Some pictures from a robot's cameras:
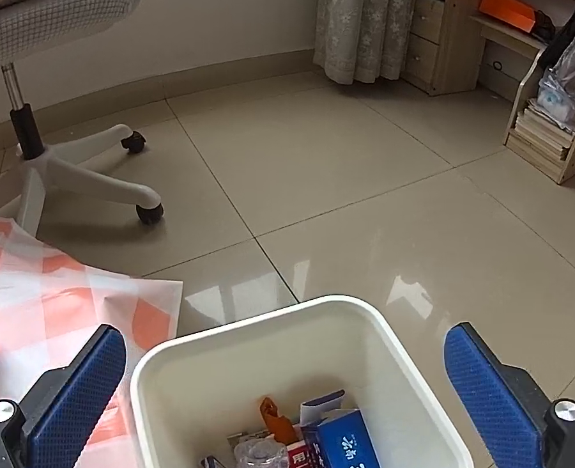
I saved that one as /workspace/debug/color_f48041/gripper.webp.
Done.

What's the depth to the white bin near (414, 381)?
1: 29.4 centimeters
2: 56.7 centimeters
1
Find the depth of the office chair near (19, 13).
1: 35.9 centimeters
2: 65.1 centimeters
1
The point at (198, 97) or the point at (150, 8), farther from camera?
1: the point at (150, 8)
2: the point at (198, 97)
2
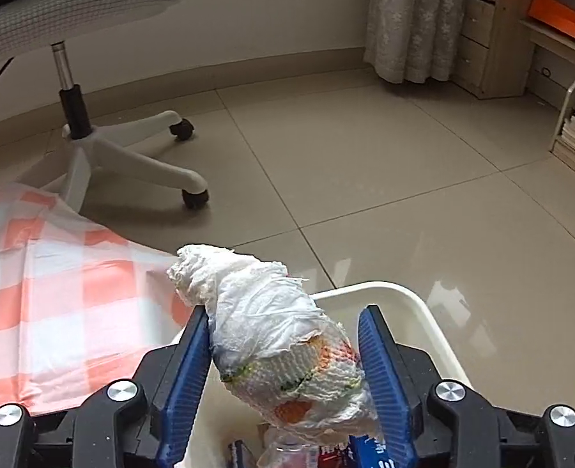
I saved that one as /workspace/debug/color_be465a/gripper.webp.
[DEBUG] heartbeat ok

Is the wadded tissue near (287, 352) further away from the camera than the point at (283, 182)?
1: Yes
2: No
2
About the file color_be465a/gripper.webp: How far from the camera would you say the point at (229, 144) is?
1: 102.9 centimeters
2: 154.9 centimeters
1
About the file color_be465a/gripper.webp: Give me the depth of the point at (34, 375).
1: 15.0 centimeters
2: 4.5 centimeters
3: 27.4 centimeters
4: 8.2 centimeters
3
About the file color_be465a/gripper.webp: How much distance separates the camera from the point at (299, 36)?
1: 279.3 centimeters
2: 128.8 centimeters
2
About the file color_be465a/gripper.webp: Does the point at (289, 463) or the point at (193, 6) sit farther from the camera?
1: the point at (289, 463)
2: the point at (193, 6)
2
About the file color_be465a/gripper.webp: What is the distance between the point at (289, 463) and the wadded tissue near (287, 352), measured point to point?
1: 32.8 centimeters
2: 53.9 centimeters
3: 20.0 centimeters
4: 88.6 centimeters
1
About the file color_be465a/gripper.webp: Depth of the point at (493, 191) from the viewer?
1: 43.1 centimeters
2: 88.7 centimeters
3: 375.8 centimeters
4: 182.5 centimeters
2
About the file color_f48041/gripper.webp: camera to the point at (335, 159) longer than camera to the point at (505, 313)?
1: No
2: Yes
2
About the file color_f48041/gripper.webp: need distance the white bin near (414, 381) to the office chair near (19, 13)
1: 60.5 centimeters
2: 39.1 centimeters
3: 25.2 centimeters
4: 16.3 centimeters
1
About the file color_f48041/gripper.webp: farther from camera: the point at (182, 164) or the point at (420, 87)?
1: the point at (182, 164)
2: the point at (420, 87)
2
